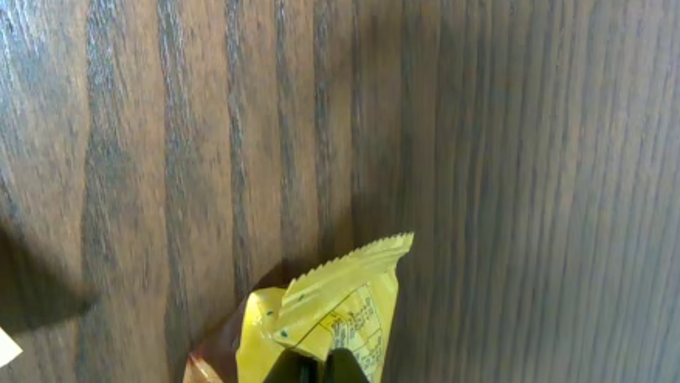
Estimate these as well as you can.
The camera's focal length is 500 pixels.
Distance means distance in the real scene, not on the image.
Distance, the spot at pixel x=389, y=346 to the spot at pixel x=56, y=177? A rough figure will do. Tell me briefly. Estimated: 10 cm.
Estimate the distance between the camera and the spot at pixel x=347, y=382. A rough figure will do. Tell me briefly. The camera is 8 cm from the spot at pixel x=347, y=382.
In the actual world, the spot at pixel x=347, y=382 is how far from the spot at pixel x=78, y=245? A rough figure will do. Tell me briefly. Straight line: 6 cm.
